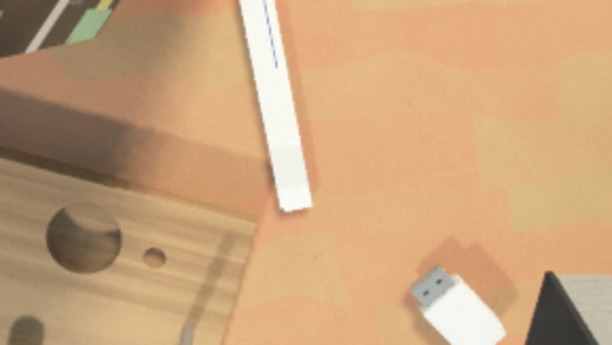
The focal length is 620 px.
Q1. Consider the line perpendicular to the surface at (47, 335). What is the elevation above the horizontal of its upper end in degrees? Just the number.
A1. 90

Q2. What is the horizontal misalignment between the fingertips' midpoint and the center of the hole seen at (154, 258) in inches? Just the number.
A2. 1.8

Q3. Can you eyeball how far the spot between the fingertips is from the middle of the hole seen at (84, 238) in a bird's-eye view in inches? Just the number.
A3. 2.4

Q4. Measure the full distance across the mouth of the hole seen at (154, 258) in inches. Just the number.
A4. 0.3

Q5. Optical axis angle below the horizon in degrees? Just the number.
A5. 74

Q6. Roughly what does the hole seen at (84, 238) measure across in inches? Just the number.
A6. 1.0

